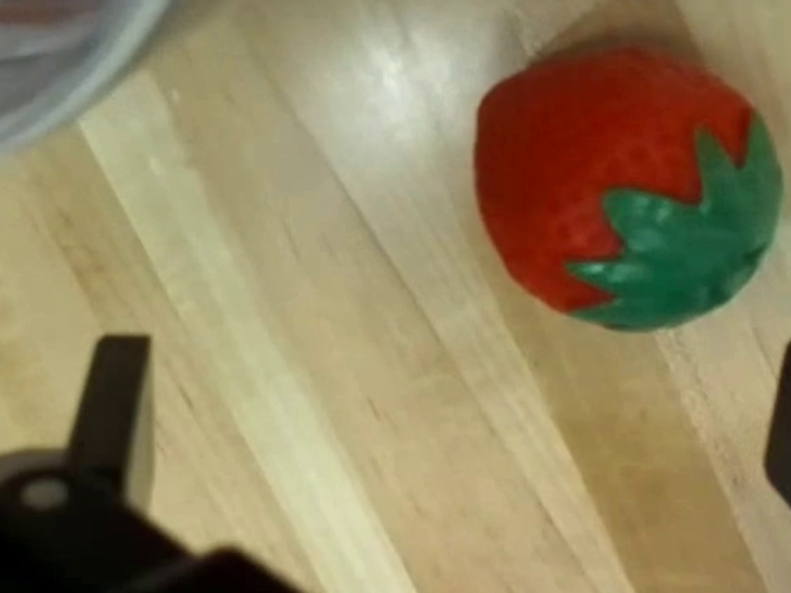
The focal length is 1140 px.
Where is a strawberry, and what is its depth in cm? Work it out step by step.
Position in the image: (623, 148)
Opposite edges: (480, 209), (779, 170)
Size in the image = sqrt((779 - 480)^2 + (209 - 170)^2) = 302 px
Physical size ≈ 4.4 cm
Depth = focal length * physical size / size in the image = 1140 * 4.4 / 302 = 16.6 cm
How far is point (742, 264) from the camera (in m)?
0.168
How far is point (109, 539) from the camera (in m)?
0.106
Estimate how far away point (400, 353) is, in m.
0.243
